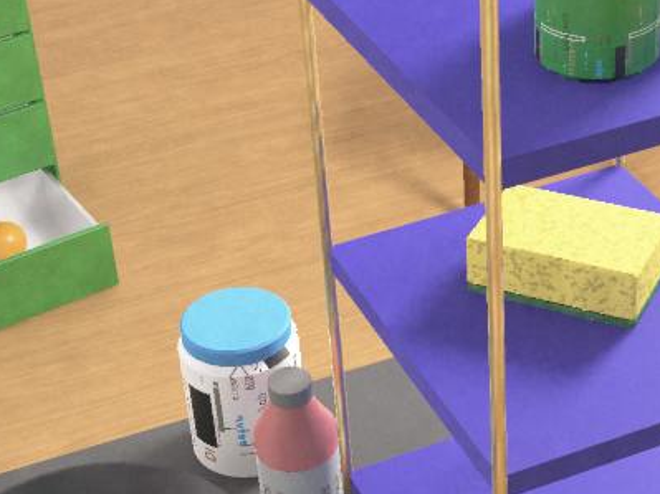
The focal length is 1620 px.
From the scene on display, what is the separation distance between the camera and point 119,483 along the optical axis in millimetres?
1181

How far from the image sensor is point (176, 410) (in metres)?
2.526

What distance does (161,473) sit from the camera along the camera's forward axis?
117.4cm

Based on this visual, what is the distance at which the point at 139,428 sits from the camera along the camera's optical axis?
249.6 cm

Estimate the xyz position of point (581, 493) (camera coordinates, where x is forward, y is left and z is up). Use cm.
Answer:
(115.9, -18.0, -17.6)

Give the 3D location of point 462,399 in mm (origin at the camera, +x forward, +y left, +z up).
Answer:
(942, -77, -88)

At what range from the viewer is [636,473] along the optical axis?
3.844 ft

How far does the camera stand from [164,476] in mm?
1173

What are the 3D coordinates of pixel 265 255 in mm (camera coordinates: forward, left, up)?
(2866, 114, -15)

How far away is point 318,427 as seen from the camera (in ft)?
3.606

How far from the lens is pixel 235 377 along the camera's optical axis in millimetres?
1164

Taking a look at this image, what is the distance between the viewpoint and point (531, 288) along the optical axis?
3.291ft
